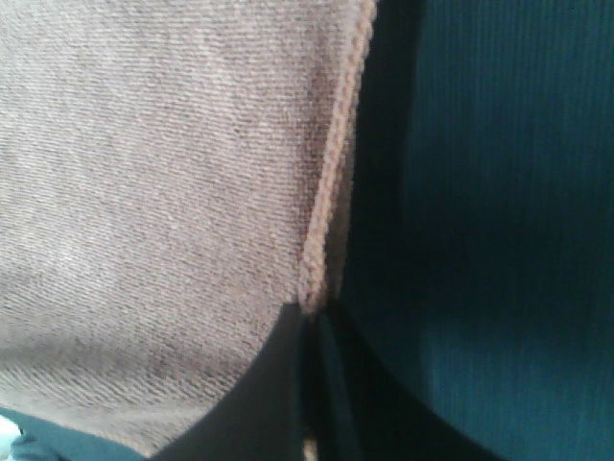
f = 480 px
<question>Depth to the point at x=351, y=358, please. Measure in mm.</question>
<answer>88 mm</answer>
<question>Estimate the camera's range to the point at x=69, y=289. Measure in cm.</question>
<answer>17.4 cm</answer>
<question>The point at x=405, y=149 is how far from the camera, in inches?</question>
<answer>4.4 in</answer>
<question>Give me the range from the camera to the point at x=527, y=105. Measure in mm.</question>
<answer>97 mm</answer>
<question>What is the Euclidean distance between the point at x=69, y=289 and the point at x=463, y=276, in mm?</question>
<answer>136 mm</answer>
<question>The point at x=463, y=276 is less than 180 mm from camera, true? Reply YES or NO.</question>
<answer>YES</answer>
